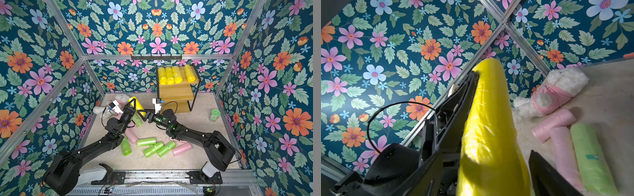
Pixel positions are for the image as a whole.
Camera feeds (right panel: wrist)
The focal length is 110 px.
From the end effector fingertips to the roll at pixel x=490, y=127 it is 1.2 inches.
